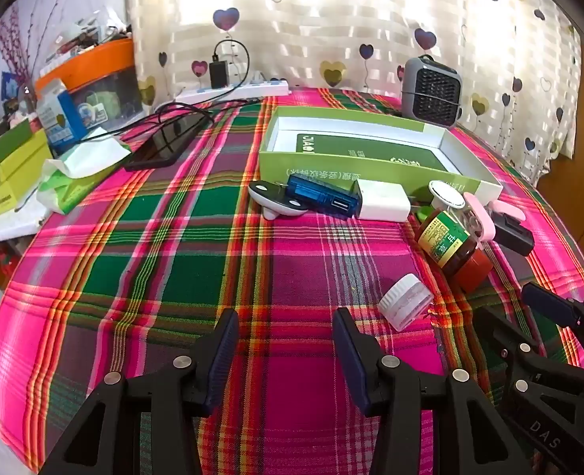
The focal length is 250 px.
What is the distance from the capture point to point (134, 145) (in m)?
0.297

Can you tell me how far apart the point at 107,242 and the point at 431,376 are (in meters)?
0.231

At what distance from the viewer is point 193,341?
11.3cm

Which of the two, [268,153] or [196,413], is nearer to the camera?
[196,413]

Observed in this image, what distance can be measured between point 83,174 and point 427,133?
0.445 metres

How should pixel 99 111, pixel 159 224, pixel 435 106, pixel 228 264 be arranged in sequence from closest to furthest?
pixel 228 264 < pixel 159 224 < pixel 435 106 < pixel 99 111

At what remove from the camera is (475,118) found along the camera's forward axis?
0.564 m

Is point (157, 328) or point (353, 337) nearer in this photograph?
point (353, 337)

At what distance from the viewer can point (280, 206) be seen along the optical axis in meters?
0.161

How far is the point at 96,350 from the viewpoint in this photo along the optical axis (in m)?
0.100

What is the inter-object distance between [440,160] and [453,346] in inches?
9.94

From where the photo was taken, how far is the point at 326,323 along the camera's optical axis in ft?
0.405

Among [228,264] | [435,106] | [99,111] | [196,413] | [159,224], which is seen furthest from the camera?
[99,111]

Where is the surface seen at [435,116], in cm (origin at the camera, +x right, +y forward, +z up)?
(25.6, 34.5, 21.9)

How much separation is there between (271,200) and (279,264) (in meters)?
0.043

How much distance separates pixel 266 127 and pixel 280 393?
316 millimetres

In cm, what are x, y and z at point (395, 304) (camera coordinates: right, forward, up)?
(5.1, 10.9, -3.2)

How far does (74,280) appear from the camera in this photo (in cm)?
13.4

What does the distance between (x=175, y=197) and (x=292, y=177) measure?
11.0cm

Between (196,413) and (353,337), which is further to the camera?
(353,337)

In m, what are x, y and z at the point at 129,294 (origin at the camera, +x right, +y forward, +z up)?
(-0.106, 0.130, -0.036)

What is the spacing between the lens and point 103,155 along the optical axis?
22.9 centimetres

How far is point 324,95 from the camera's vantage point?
0.489 meters
